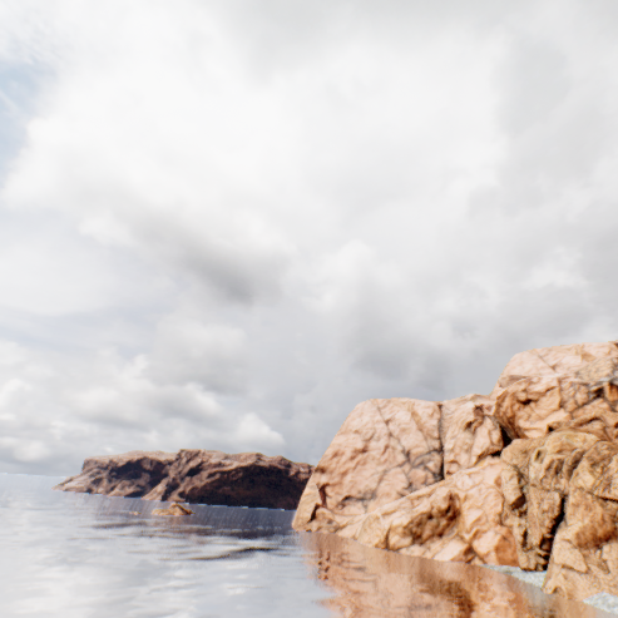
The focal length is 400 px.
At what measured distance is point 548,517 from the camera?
3923cm

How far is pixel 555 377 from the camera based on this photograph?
204 ft

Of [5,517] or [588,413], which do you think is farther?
[5,517]

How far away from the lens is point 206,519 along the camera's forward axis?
263 feet

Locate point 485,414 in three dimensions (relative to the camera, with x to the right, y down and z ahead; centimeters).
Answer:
(3204, 1900, 6994)

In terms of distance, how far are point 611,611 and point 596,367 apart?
4076 cm

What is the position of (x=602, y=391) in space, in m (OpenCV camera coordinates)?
(43.17, 12.24, 55.52)

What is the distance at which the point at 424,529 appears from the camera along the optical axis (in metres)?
53.7

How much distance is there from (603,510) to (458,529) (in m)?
20.8

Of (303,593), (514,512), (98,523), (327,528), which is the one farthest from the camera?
(327,528)

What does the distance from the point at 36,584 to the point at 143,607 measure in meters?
9.16

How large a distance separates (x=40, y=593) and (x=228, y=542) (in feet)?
96.3

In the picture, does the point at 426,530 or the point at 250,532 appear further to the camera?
the point at 250,532

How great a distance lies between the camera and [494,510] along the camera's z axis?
52095mm

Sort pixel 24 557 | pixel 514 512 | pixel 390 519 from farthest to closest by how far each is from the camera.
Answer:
1. pixel 390 519
2. pixel 514 512
3. pixel 24 557

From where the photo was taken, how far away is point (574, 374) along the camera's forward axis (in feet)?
207

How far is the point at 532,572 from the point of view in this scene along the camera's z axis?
133ft

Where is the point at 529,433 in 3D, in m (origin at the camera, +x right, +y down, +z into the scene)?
(33.66, 18.89, 58.53)

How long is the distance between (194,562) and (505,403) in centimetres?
5044

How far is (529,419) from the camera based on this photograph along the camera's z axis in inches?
2373

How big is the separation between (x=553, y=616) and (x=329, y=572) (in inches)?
741

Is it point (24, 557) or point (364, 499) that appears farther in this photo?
point (364, 499)

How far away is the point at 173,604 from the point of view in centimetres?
2614
